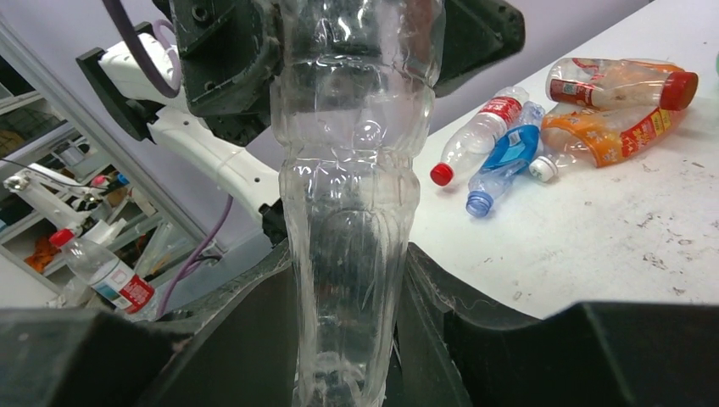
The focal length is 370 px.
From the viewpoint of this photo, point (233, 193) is 0.466 meters away.
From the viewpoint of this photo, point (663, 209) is 0.364 meters away.
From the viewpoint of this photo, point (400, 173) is 0.117 meters away.
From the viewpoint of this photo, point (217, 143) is 0.471 meters away.
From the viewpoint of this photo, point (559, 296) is 0.350 meters away.
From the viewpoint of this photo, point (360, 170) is 0.112 meters away.
